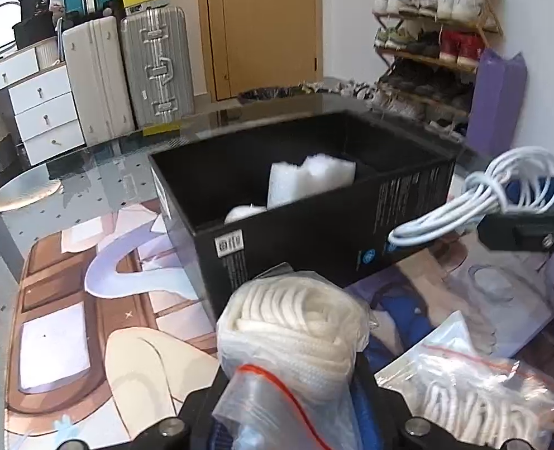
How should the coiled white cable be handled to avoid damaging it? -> Keep it loosely coiled, without kinks
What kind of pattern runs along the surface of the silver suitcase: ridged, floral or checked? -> Ridged
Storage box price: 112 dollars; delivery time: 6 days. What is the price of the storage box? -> 112 dollars
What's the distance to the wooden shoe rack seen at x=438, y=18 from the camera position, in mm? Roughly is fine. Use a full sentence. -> The depth at the wooden shoe rack seen at x=438, y=18 is 1230 mm.
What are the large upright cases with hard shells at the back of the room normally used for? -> Carrying belongings when travelling
